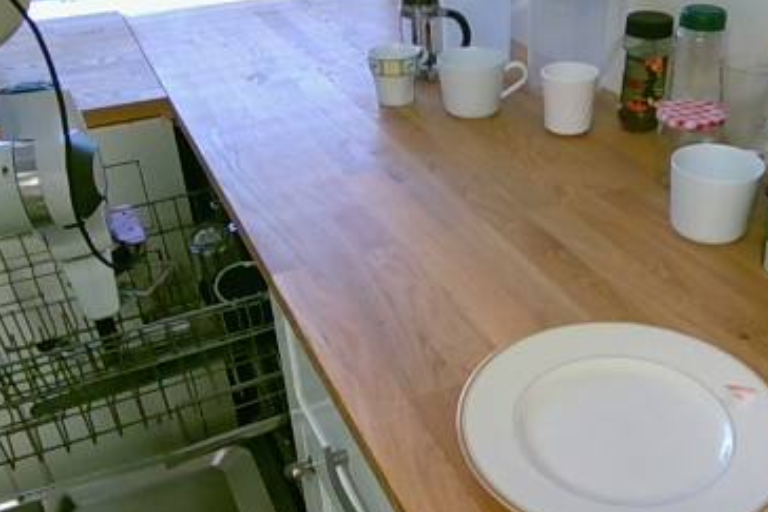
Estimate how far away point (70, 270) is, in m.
0.908
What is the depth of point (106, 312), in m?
0.941
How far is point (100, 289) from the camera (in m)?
0.926
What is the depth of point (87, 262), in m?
0.917
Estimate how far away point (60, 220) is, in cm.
83.5
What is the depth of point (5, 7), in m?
0.671
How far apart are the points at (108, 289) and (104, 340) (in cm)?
15.2
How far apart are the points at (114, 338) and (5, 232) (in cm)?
26.1
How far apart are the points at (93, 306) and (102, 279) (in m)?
0.034
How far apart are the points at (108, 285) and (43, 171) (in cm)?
16.5
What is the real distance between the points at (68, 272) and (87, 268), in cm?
2.0
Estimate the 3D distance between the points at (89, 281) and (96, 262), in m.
0.023
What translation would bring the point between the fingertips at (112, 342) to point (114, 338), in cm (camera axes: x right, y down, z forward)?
0.8, -0.6, -1.1
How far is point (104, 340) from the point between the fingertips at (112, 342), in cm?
1.9
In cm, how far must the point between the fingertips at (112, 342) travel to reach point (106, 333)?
2.6
